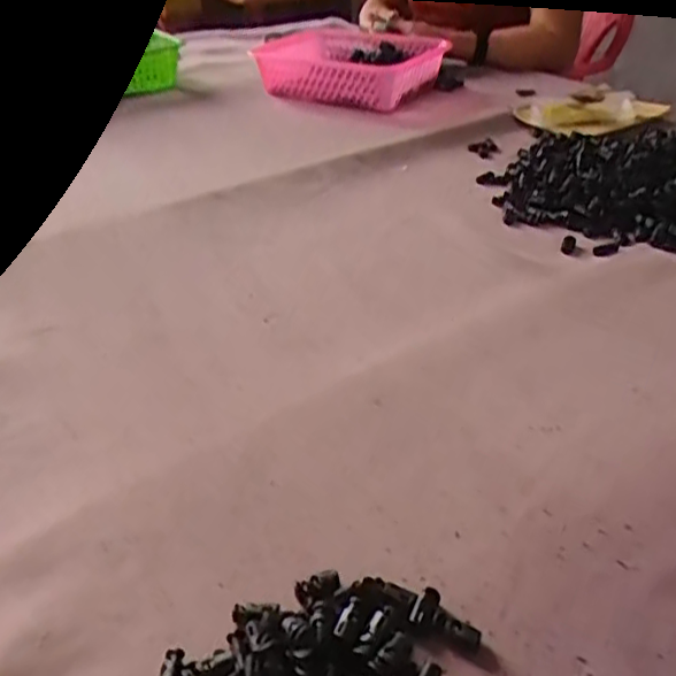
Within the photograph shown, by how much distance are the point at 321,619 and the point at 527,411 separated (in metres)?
0.239

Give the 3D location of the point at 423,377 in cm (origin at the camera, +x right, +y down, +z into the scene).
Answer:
(7.0, 3.3, 57.0)

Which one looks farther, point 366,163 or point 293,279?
point 366,163

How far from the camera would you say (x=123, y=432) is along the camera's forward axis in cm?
54.0

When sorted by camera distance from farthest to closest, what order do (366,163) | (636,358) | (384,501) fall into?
(366,163)
(636,358)
(384,501)

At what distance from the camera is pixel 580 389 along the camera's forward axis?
56.0 centimetres

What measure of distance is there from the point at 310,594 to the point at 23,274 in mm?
508

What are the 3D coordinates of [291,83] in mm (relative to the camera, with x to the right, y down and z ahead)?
(-78, -425, 1159)

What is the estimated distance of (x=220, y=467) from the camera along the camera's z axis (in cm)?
50.8

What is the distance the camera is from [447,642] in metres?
0.387

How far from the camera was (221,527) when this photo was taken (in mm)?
466

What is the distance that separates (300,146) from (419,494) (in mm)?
622

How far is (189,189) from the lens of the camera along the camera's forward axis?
885mm

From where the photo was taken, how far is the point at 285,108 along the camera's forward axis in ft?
3.673

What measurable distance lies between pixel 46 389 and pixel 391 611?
1.166ft

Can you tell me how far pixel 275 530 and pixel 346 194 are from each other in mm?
534

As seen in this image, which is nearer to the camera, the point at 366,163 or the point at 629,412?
the point at 629,412

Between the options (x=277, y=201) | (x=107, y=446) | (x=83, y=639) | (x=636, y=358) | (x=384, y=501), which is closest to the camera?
(x=83, y=639)

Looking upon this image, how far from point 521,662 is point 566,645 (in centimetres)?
2.8

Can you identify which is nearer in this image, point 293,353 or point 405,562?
point 405,562

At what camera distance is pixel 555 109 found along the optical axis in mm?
1030

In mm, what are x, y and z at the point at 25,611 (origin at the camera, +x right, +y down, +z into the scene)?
(-185, 162, 411)

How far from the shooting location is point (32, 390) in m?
0.585
